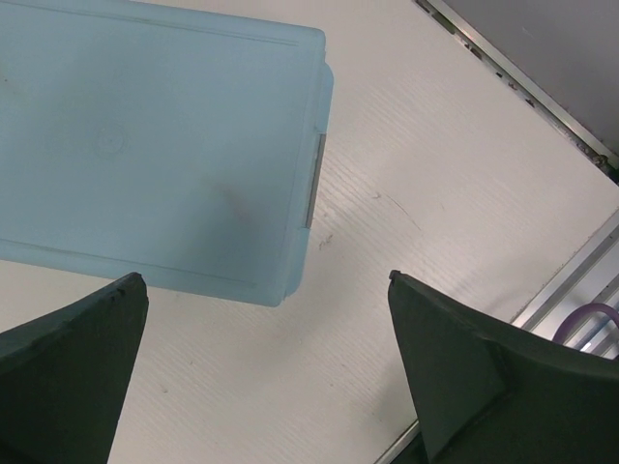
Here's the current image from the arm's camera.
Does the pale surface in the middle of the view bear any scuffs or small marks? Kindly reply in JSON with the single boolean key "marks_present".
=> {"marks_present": true}
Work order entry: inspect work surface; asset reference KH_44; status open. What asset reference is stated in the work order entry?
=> KH_44
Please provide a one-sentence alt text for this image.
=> A light blue, flat rectangular object lies on a pale, scuffed surface above two dark gripper fingers.
I need the actual distance from the spot at (578, 246) to the spot at (128, 261), not the on-screen one. A rough figure will do.
=> 39cm
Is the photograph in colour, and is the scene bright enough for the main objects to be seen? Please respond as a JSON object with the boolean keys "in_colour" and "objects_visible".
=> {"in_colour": true, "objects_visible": true}
